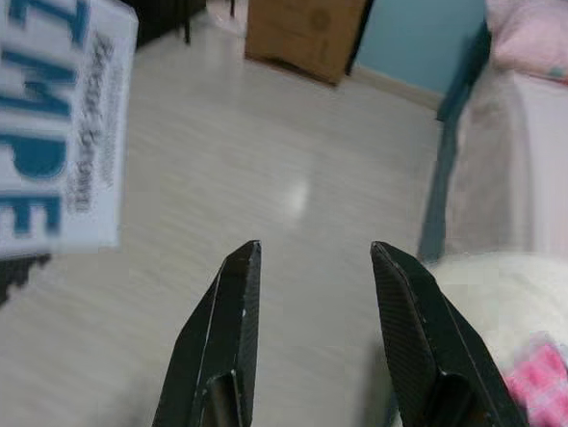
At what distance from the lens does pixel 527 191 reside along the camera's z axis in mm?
618

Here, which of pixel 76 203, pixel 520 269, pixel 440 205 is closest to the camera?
pixel 76 203

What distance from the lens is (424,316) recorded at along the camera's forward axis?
77 millimetres

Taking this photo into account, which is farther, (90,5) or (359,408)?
(359,408)

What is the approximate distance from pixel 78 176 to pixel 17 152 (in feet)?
0.12

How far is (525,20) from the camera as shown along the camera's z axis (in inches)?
39.01

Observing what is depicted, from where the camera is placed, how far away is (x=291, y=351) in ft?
2.67

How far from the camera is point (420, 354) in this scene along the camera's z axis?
0.07 metres

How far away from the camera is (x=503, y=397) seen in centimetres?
6.5

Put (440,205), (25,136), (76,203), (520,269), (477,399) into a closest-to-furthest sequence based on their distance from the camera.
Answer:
(477,399) < (25,136) < (76,203) < (520,269) < (440,205)

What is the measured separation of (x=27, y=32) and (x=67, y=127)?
0.155 feet

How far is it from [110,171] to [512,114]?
839mm

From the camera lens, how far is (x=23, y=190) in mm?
186

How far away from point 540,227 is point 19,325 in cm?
90.1

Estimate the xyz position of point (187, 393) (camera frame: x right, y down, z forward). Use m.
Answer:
(-0.016, 0.029, 0.065)

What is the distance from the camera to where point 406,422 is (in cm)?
8.0

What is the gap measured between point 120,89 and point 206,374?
0.20 m

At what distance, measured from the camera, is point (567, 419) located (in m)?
0.34

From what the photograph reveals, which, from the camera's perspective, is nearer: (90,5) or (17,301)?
(90,5)

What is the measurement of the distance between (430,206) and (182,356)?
44.98 inches

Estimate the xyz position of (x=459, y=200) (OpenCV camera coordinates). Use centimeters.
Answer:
(38.1, -2.9, 85.6)

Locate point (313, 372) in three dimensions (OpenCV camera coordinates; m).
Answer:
(0.059, 0.320, 0.802)

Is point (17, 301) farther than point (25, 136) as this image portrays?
Yes
